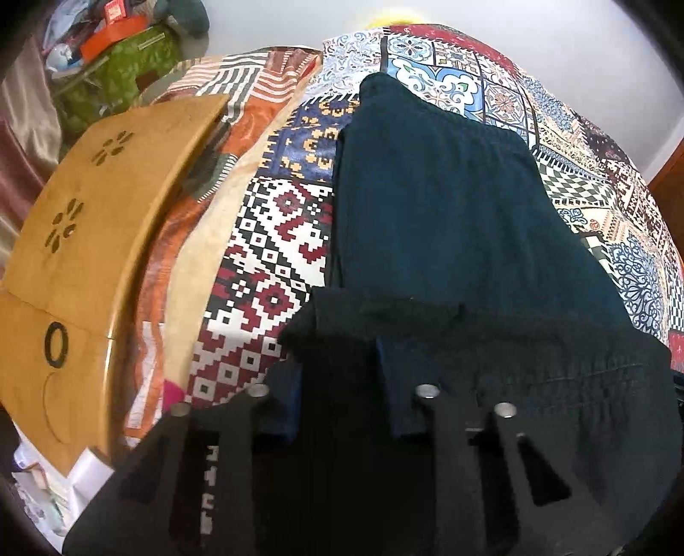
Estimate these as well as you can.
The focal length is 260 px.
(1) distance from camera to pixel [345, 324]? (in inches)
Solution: 4.9 in.
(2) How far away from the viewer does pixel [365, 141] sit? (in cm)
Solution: 17.0 cm.
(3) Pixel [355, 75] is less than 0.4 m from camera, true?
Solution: Yep.
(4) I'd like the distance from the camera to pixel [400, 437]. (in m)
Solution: 0.065 m.
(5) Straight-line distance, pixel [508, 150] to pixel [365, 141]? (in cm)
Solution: 15.1 cm.
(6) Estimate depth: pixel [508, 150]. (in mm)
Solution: 198 mm.
